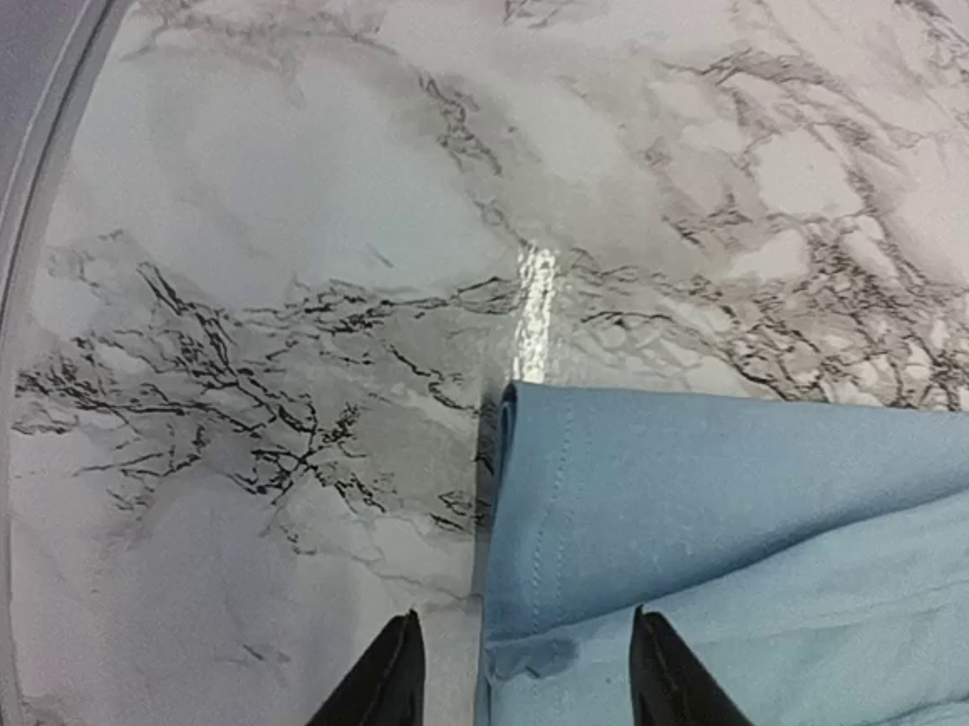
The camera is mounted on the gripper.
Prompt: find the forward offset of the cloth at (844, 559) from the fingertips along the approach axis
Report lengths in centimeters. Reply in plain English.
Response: The axial distance from the jaws to the cloth at (844, 559) is 6.8 cm.

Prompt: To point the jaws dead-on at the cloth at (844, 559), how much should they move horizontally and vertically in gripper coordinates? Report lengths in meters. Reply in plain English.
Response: To center the cloth at (844, 559) on the tool axis, the gripper moves 0.120 m to the right and 0.059 m down.

